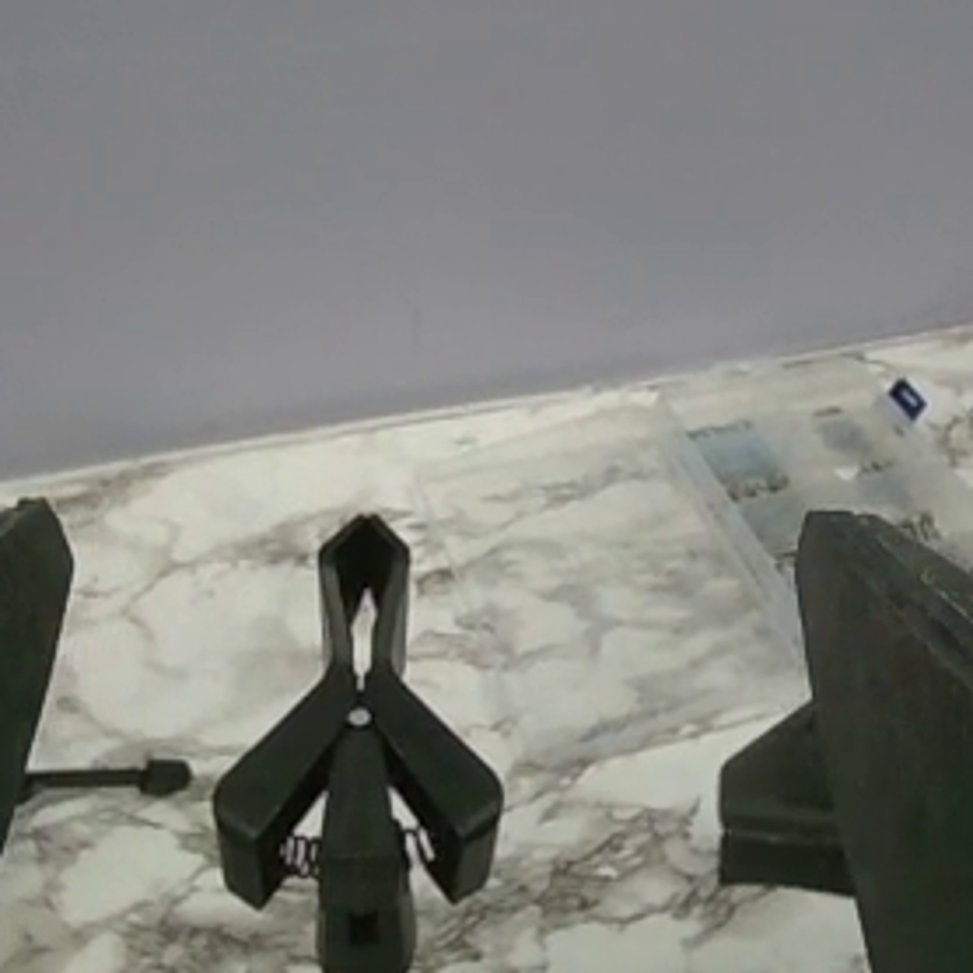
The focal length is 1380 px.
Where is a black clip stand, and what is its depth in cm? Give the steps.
Position in the image: (362, 736)
Edges: (222, 859), (491, 859)
Size in pixels = 491 - 222 = 269 px
True size ≈ 4.8 cm
Distance = focal length * true size / size in pixels = 1380 * 4.8 / 269 = 24.6 cm
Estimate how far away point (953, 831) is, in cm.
10.3
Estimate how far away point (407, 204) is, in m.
0.726
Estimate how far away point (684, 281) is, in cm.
82.1
